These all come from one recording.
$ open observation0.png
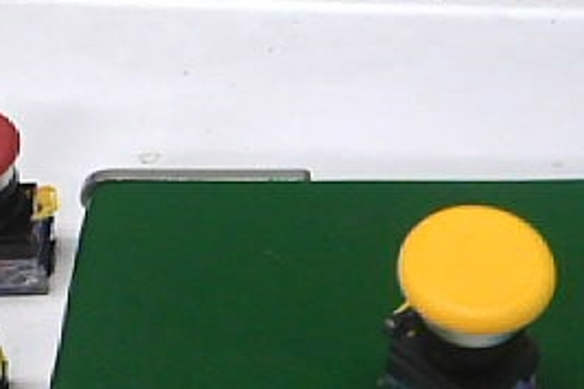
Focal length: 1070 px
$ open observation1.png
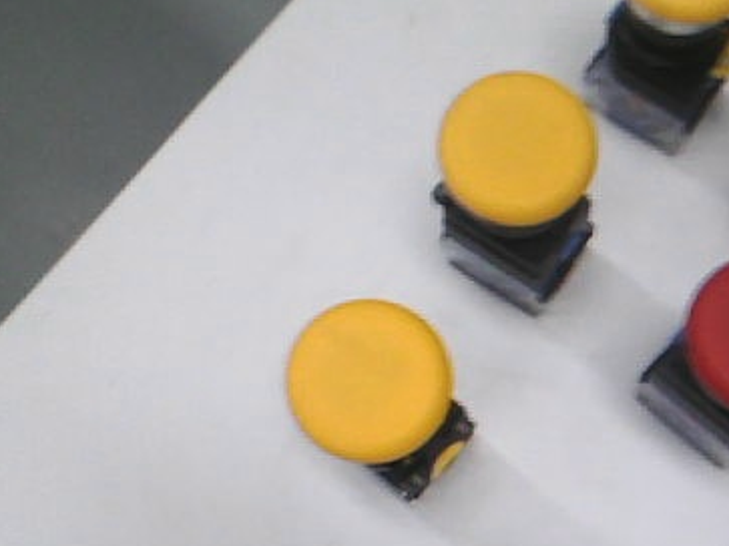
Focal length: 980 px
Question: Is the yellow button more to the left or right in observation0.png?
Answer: right

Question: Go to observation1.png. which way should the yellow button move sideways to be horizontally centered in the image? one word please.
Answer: left

